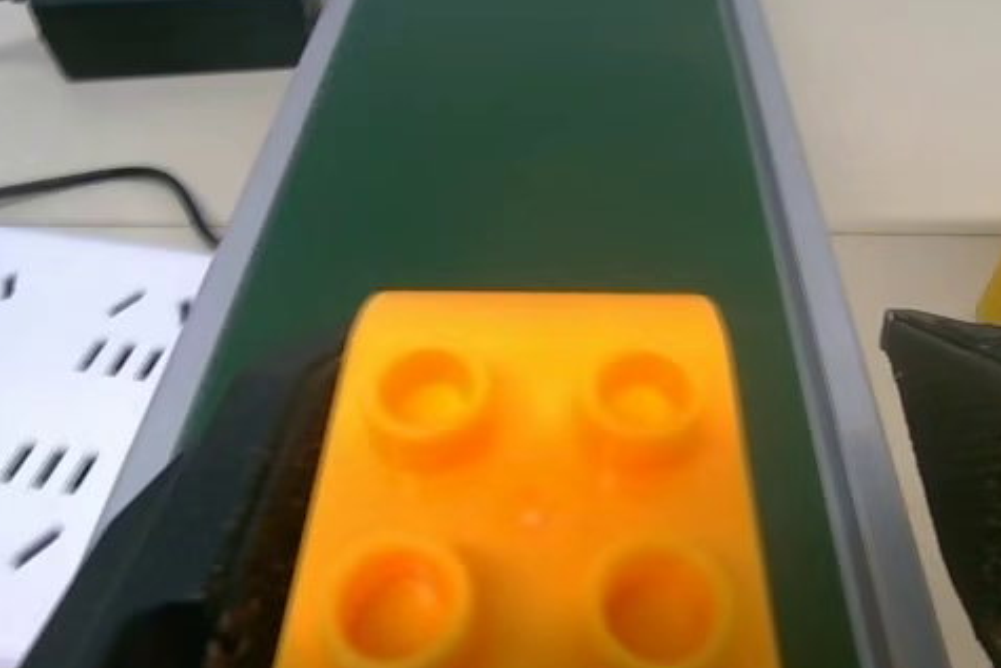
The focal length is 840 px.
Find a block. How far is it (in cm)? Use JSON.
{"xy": [532, 538], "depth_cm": 6.5}
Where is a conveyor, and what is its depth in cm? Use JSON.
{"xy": [532, 72], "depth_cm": 16.5}
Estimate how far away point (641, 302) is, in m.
0.083
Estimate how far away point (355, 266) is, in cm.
12.9
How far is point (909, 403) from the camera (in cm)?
9.9
